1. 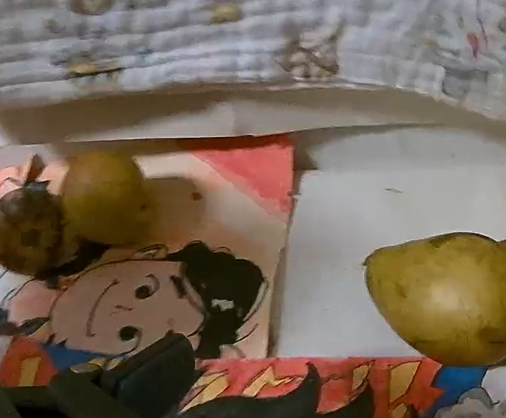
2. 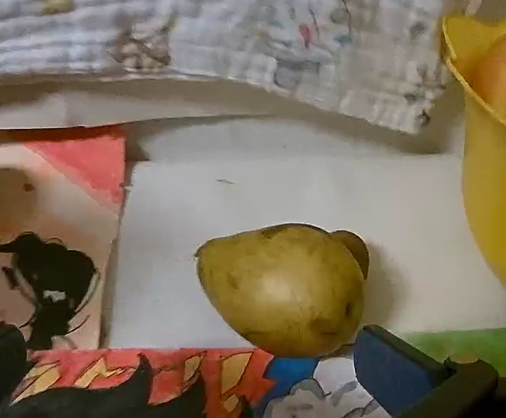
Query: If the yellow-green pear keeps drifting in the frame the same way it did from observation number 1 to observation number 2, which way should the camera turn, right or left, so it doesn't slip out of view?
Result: left
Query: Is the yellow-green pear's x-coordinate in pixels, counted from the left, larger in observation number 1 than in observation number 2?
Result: yes
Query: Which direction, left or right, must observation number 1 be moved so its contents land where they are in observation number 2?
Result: left
